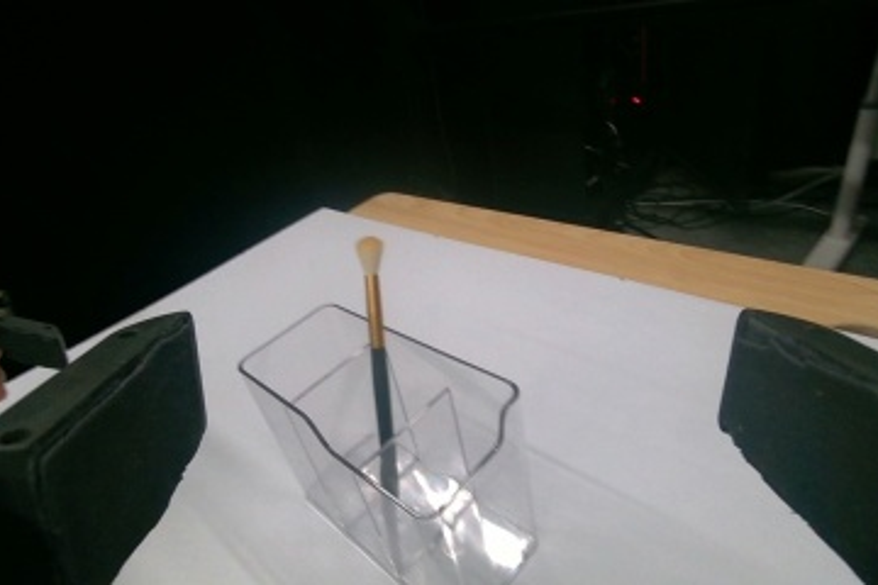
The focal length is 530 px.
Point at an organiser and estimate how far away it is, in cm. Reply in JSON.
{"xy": [298, 403], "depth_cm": 23.6}
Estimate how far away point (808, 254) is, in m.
1.45
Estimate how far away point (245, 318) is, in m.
0.50
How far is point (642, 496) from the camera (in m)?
0.27
